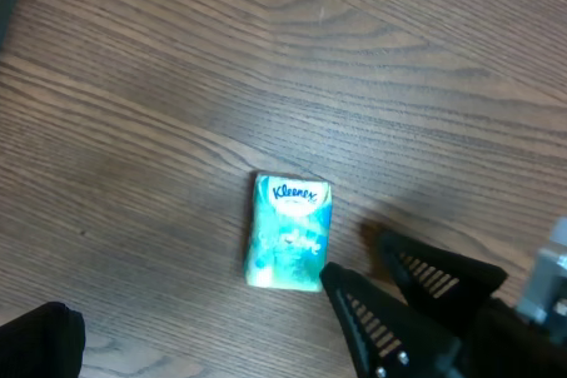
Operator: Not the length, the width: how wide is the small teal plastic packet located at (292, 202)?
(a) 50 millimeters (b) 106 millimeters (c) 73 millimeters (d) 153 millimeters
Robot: a
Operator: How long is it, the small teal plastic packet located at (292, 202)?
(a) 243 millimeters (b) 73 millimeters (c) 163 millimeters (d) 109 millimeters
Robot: b
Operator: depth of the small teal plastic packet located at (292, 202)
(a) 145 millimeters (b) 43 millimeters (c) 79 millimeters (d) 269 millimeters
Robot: d
